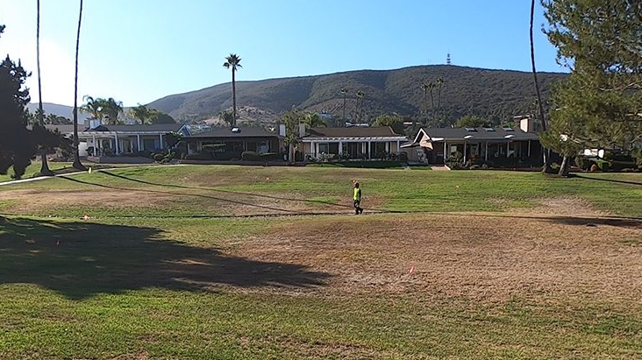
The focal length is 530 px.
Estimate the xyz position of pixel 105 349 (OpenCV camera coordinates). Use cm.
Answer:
(-239, 189, 584)

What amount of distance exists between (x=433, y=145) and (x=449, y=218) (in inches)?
1361

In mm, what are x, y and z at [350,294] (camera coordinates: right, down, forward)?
(514, 2021, 9330)

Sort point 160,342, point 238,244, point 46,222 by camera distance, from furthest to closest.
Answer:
point 46,222, point 238,244, point 160,342

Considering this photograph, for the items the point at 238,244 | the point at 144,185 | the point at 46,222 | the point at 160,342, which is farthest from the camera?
the point at 144,185

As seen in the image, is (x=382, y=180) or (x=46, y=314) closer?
(x=46, y=314)

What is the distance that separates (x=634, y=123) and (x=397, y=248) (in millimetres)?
10343

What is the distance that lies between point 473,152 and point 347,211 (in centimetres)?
3035

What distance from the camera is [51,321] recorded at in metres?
6.83

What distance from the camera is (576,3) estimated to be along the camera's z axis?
57.6 ft

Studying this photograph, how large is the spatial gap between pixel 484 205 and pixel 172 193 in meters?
17.5

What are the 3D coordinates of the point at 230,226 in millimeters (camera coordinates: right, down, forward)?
(-3316, 1697, 19291)

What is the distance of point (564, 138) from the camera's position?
20.4 m

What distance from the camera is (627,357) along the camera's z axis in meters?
6.44

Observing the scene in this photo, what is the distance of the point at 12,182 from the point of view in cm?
3758

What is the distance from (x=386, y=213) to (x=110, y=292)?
52.3ft

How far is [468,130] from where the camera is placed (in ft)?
180

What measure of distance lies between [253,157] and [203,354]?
1882 inches

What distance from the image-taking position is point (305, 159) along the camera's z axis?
5390 centimetres

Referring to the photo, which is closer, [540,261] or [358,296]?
[358,296]

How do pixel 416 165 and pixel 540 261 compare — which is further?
pixel 416 165

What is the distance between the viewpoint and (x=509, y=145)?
52.3 metres

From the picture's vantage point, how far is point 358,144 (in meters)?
56.0
